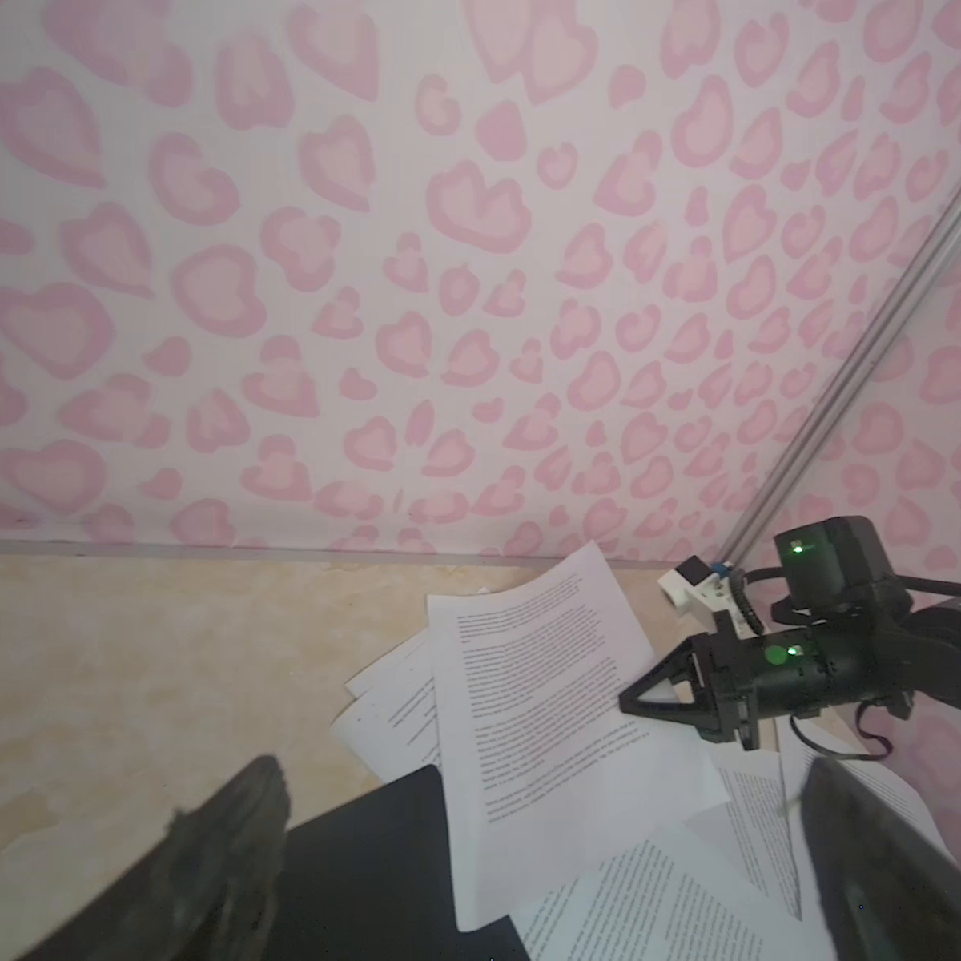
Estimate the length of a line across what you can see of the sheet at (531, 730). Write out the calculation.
Actual size: about 28.2 cm
Edge pixels: (469, 597), (596, 867)
Size in the image = sqrt((596 - 469)^2 + (867 - 597)^2) = 298 px
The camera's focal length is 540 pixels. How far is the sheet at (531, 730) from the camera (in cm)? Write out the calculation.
Depth = focal length * actual size / size in the image = 540 * 28.2 / 298 = 51.1 cm
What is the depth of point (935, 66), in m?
0.59
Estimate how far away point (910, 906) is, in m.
0.07
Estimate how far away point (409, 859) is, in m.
0.39
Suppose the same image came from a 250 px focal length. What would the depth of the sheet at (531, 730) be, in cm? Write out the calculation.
Depth = focal length * actual size / size in the image = 250 * 28.2 / 298 = 23.7 cm
